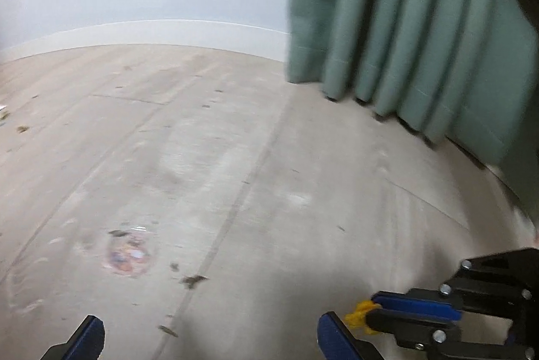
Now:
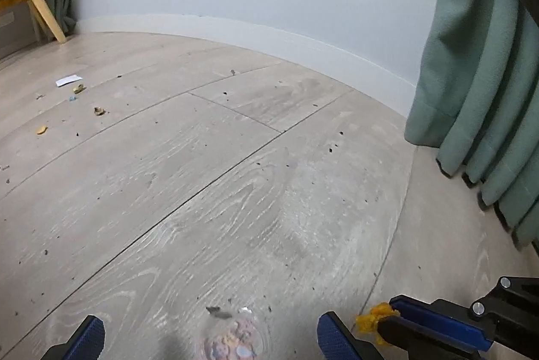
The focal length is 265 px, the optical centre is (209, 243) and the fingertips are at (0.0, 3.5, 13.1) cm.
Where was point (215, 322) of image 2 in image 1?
[115, 240]
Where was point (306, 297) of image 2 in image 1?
[182, 208]
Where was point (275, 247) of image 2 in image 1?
[156, 182]
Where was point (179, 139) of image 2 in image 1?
[84, 130]
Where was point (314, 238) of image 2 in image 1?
[187, 169]
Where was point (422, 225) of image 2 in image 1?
[300, 142]
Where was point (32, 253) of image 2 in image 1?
out of view
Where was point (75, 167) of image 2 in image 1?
[11, 173]
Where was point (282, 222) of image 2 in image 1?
[161, 165]
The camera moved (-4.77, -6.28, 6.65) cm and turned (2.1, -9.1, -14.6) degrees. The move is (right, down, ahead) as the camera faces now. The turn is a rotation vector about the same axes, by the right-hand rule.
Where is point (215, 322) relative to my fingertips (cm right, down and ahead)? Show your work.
Match in image 1: (115, 240)
Lens distortion: small
With the camera's turn undone = (115, 240) rotated by (-2.1, 9.1, 14.6) degrees = (162, 232)
Shift in y = 232 − 322 = -90 px
Pixels from centre = 232 − 243 = -11 px
Depth = (focal length × move down − pixels from centre × move ahead) / shift = (265 × (-6.28) − (-11) × 6.65) / (-90) = (-1664.2 − (-73.15)) / (-90) = -1591.05 / (-90) = 17.7 cm
Right of the camera = (x − centre x) × depth / focal length = (215 − 209) × 17.7 / 265 = 0.4 cm
Down from the camera = (y − centre y) × depth / focal length = (322 − 243) × 17.7 / 265 = 5.3 cm
From the fingertips = (right, down, depth) − fingertips = (0.4, 5.3, 17.7) − (0.0, 3.5, 13.1) = (0.4, 1.8, 4.6) cm
Between the fingers? no
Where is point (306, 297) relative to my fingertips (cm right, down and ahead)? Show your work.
Match in image 1: (182, 208)
Lens distortion: small
With the camera's turn undone = (182, 208) rotated by (-2.1, 9.1, 14.6) degrees = (232, 217)
Shift in y = 217 − 297 = -80 px
Pixels from centre = 217 − 243 = -26 px
Depth = (focal length × move down − pixels from centre × move ahead) / shift = (265 × (-6.28) − (-26) × 6.65) / (-80) = (-1664.2 − (-172.9)) / (-80) = -1491.3 / (-80) = 18.6 cm
Right of the camera ≈ 7.3 cm
Down from the camera ≈ 4.0 cm
From the fingertips = (right, down, depth) − fingertips = (7.3, 4.0, 18.6) − (0.0, 3.5, 13.1) = (7.3, 0.5, 5.5) cm
Between the fingers? no
